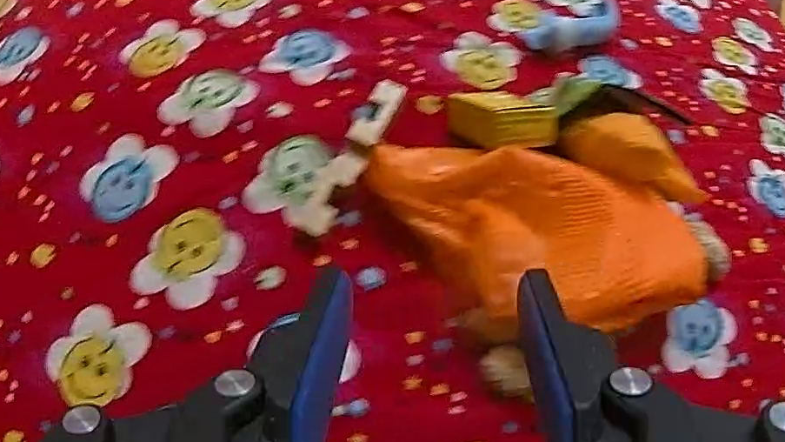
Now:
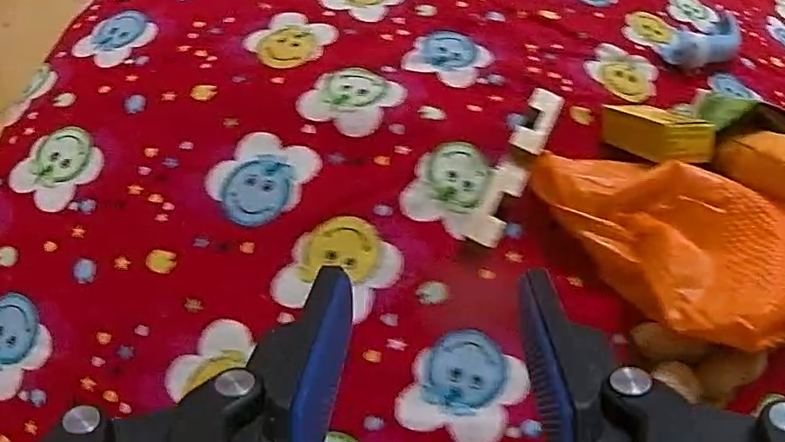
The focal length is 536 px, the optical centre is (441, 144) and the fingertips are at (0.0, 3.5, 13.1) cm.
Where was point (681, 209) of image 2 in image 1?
[514, 193]
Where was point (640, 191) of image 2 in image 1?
[472, 177]
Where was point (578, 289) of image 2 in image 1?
[410, 274]
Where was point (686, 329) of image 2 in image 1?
[510, 314]
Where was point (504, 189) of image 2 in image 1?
[336, 179]
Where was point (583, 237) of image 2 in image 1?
[413, 223]
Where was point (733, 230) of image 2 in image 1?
[566, 214]
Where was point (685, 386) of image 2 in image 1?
[518, 371]
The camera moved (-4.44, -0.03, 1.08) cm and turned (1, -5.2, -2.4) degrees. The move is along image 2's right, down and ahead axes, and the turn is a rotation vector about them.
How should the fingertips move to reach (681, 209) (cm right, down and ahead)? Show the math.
Same point in image 1: (514, 193)
Lens distortion: too large to triangulate
Depth ≈ 18.0 cm
Right of the camera ≈ 8.7 cm
Down from the camera ≈ 2.3 cm
From the fingertips = (right, down, depth) - fingertips = (8.7, 2.3, 18.0) - (0.0, 3.5, 13.1) = (8.7, -1.2, 4.9) cm
If I closed now, would that point be between the fingertips? no
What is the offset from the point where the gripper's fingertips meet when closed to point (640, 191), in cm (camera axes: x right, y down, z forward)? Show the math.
Same point in image 1: (472, 177)
Lens distortion: too large to triangulate
Depth ≈ 18.3 cm
Right of the camera ≈ 7.1 cm
Down from the camera ≈ 1.7 cm
From the fingertips = (right, down, depth) - fingertips = (7.1, 1.7, 18.3) - (0.0, 3.5, 13.1) = (7.1, -1.8, 5.2) cm
If I closed now, would that point be between the fingertips? no
